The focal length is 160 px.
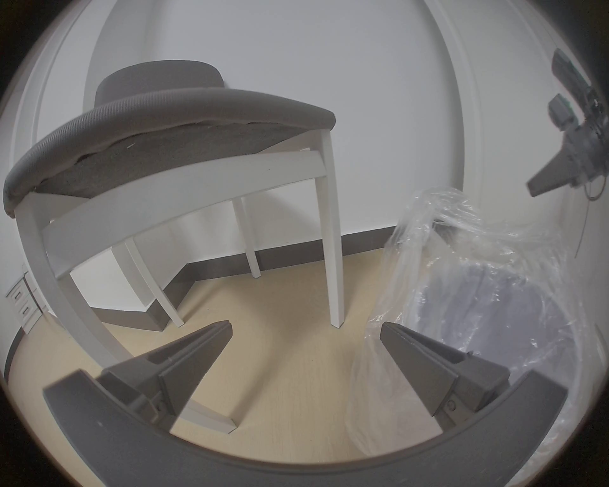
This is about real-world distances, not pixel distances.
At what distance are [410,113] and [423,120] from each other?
0.070 m

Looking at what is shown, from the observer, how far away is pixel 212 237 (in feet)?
1.939

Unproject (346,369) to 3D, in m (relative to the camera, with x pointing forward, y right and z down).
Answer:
(0.284, 0.086, 0.259)

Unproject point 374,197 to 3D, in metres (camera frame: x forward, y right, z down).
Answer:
(0.595, 0.267, -0.181)

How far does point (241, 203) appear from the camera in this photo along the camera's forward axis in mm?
513

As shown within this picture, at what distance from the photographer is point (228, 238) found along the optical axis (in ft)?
1.967

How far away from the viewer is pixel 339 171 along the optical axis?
1.791 feet

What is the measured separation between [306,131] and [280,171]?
0.315ft

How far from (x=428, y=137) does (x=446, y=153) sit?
0.440 ft

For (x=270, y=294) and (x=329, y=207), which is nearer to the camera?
(x=329, y=207)

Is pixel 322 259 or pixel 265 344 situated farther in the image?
pixel 322 259

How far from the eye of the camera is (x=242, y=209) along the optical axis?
521 mm

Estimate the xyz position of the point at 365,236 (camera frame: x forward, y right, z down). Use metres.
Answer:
(0.656, 0.249, -0.030)

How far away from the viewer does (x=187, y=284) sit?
59.7 centimetres

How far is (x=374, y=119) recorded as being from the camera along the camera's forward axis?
1.556 feet

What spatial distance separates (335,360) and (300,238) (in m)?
0.433

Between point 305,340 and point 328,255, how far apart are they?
22.6 centimetres

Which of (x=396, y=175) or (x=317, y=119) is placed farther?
(x=396, y=175)

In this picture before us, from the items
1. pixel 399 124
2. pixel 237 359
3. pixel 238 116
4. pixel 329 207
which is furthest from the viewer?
pixel 399 124

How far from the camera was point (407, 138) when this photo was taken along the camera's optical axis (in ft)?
1.669

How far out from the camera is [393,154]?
0.533 m

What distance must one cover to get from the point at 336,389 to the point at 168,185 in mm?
391

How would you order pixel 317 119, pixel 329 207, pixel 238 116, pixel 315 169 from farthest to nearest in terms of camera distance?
1. pixel 329 207
2. pixel 315 169
3. pixel 317 119
4. pixel 238 116
